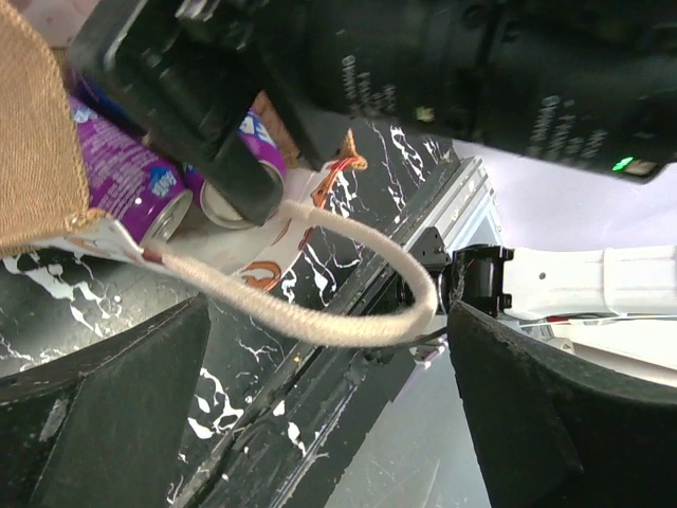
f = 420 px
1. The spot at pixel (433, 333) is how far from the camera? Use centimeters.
51.5 centimeters.
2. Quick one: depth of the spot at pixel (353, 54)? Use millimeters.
118 millimeters.
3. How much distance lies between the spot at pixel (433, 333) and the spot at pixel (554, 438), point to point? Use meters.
0.452 meters.
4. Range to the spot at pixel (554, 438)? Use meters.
0.075 meters.
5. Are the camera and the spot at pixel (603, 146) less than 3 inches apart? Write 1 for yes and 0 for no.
0
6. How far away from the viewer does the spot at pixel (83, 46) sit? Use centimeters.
9.5 centimeters.
